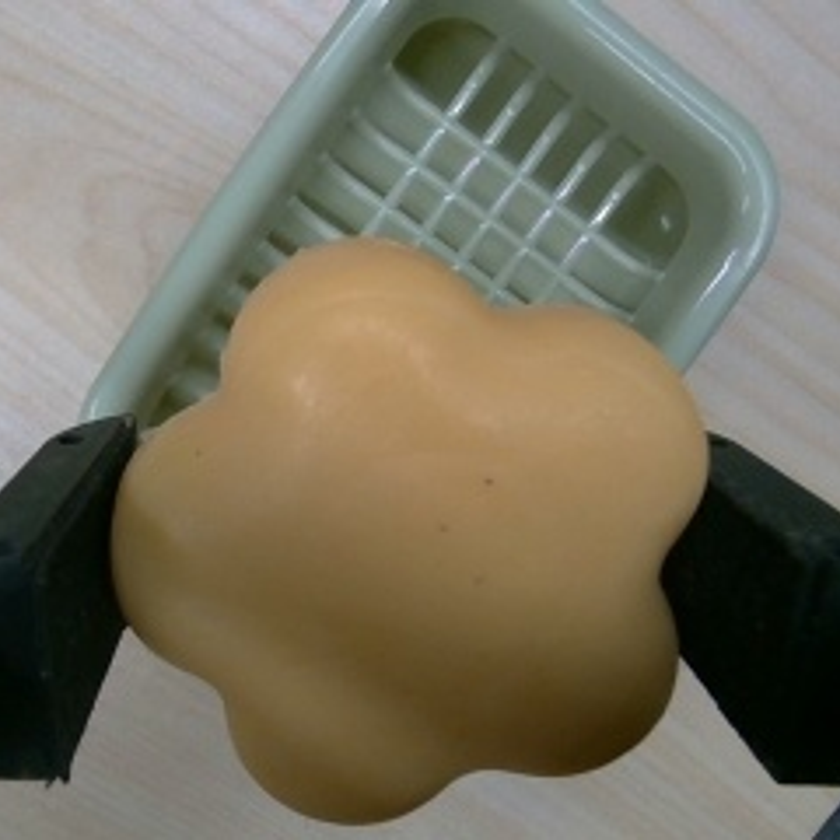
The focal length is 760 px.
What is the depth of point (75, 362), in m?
0.166
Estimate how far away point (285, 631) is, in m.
0.077
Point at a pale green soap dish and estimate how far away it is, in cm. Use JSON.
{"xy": [488, 131], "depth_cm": 14.9}
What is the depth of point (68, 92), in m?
0.159
